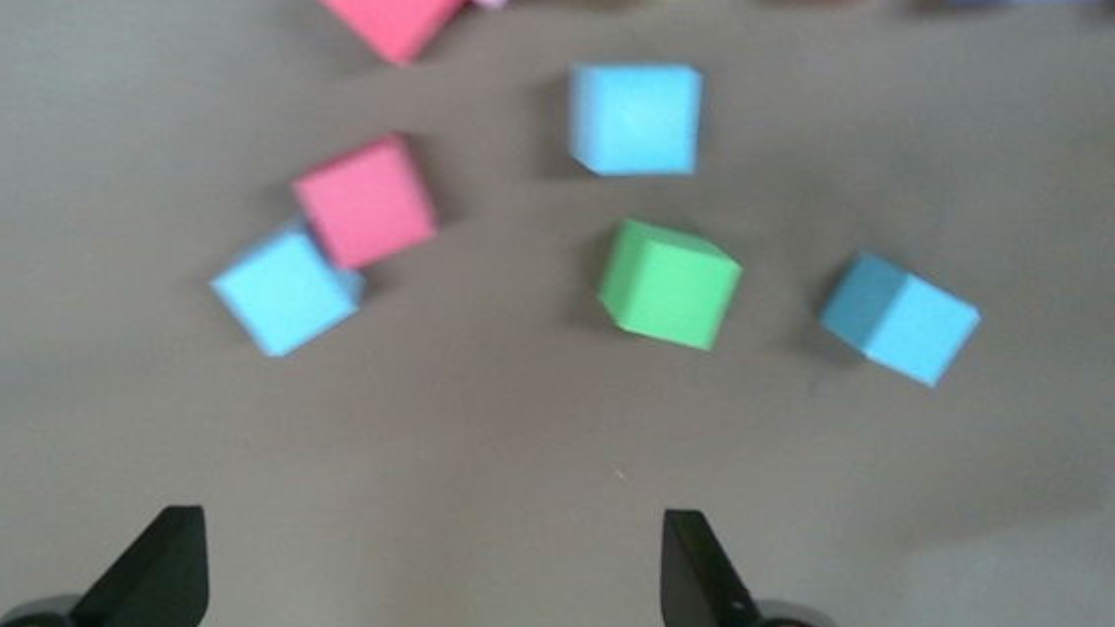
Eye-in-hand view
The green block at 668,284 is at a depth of 19.3 in.
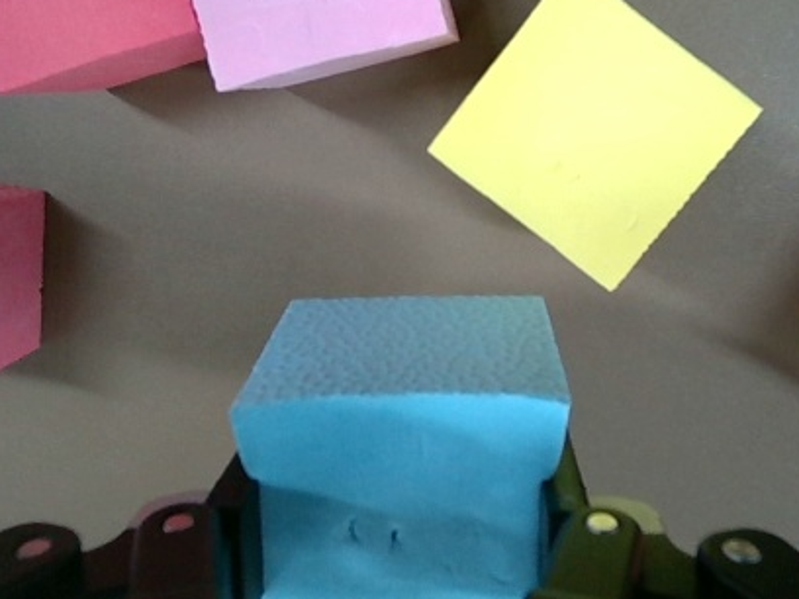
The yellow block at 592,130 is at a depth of 7.6 in.
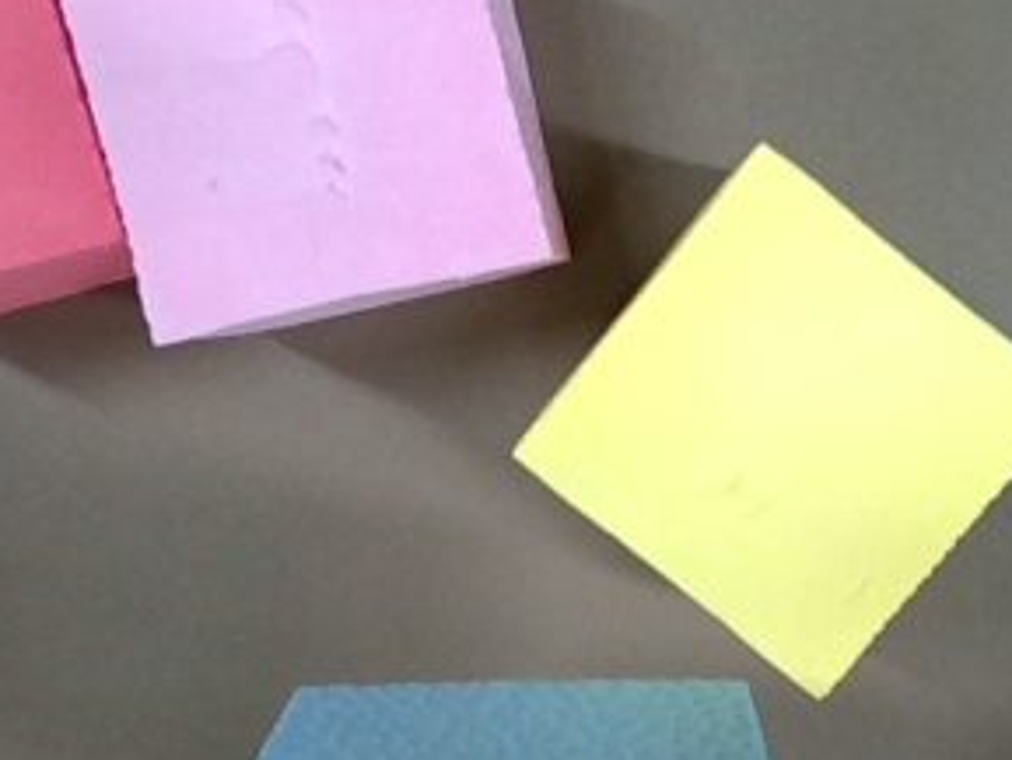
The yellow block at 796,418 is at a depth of 8.0 in.
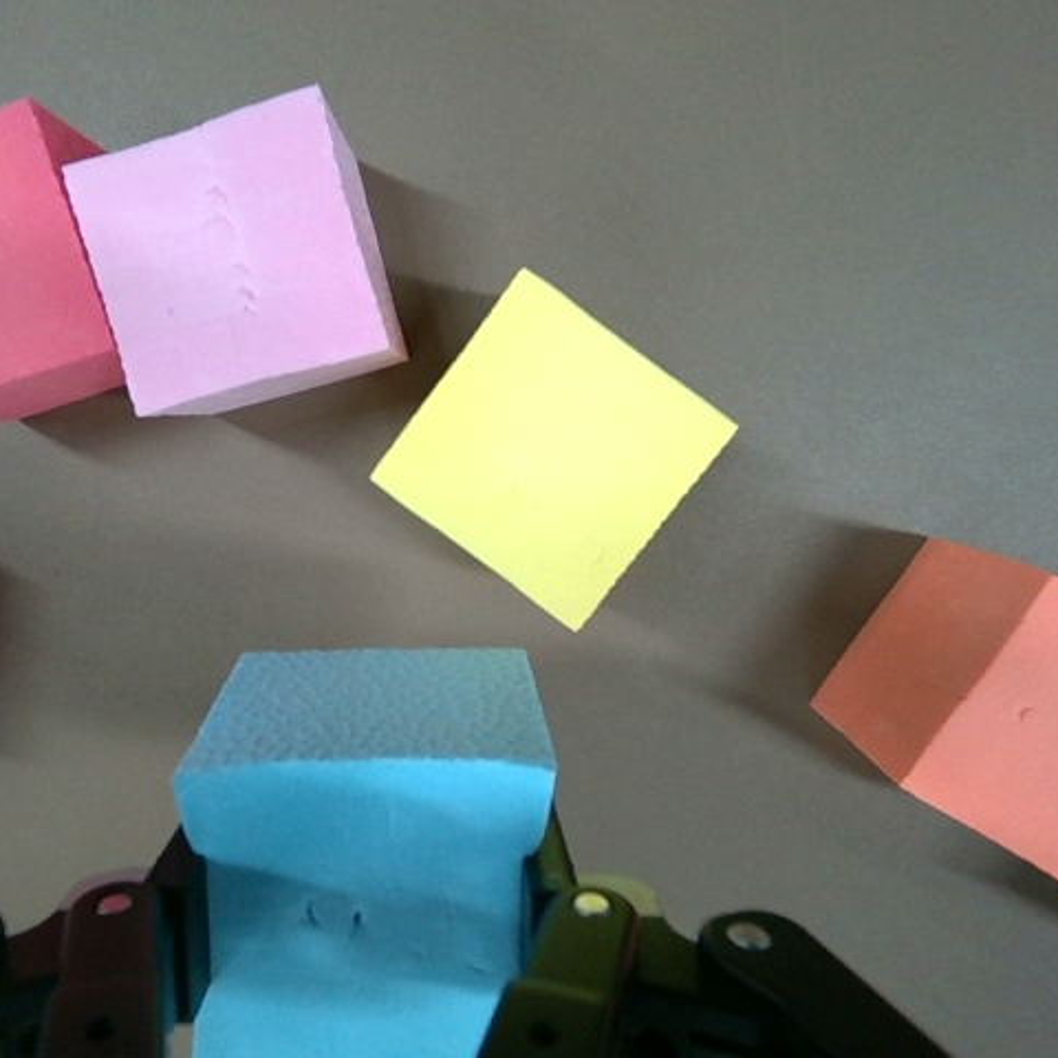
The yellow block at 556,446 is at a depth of 7.7 in.
